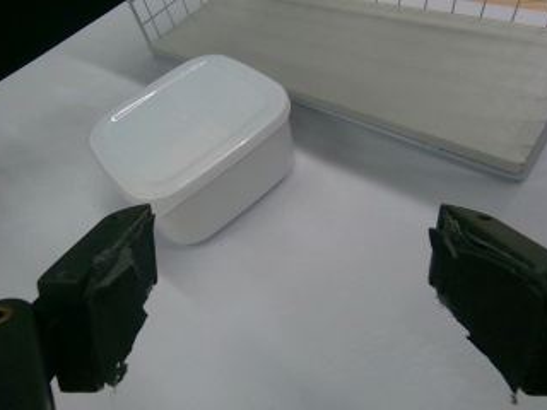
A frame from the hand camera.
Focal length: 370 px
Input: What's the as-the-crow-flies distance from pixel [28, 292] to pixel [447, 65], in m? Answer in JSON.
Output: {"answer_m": 0.368}
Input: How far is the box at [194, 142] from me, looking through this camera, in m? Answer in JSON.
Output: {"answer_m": 0.231}
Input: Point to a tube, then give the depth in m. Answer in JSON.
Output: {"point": null, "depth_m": null}
